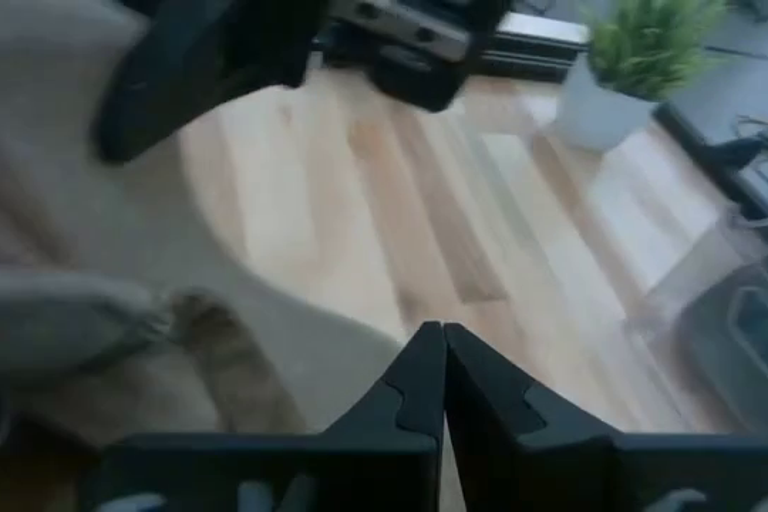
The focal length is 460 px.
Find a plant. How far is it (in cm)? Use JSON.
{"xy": [647, 56], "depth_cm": 38.2}
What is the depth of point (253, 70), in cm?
14.0
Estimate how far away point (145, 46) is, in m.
0.096
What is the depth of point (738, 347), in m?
0.289
